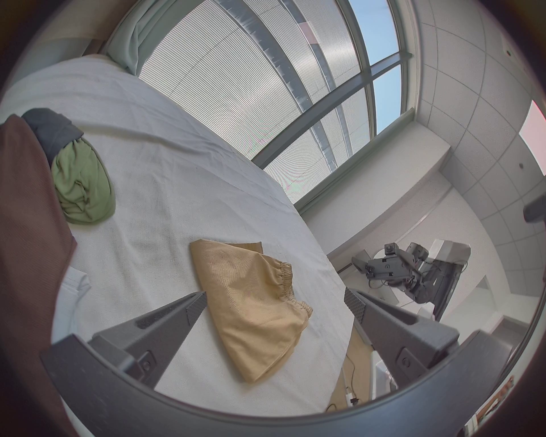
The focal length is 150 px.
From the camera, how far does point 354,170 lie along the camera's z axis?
6.421 ft

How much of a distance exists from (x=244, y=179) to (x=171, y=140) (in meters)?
0.422

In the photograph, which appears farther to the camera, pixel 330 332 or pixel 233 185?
pixel 233 185

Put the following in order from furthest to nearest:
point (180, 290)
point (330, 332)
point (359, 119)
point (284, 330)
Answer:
1. point (359, 119)
2. point (330, 332)
3. point (284, 330)
4. point (180, 290)

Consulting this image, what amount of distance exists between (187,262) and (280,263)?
0.223 m

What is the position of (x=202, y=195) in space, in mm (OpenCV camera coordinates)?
(-189, -62, 373)

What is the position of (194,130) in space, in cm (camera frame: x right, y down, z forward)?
(-40.8, -46.2, 64.4)

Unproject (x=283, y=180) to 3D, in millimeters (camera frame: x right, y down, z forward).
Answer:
(139, -484, 1819)

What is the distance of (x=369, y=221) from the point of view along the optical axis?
1.761m

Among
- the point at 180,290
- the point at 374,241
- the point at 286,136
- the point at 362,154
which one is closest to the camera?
the point at 180,290

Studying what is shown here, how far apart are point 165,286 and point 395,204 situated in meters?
2.475

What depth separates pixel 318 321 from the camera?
406mm

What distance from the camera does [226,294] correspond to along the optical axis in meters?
0.203

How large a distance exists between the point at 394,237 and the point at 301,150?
211.9 centimetres

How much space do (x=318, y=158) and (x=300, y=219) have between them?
3.143 ft

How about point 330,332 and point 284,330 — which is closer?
point 284,330

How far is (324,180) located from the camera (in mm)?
2047

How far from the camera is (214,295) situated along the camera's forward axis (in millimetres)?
197

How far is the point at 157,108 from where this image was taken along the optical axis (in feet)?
1.433

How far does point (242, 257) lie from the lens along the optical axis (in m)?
0.289

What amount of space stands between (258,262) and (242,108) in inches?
48.23

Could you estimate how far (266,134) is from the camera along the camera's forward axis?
132.4 cm

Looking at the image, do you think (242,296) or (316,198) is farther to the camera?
(316,198)
